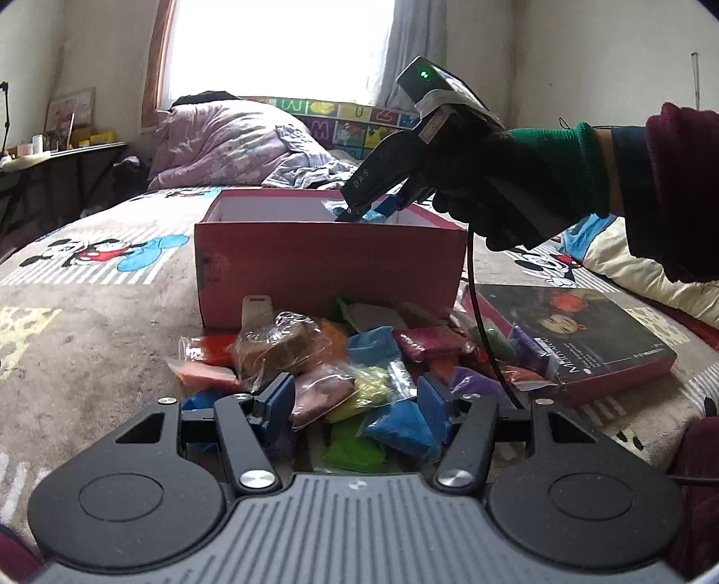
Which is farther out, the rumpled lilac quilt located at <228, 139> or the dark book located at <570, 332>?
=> rumpled lilac quilt
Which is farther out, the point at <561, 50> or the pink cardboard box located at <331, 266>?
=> point at <561, 50>
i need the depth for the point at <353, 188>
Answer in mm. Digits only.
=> 277
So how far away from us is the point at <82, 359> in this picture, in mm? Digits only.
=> 230
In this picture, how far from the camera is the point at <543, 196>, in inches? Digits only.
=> 8.6
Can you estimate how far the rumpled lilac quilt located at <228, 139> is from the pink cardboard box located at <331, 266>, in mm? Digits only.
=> 1145
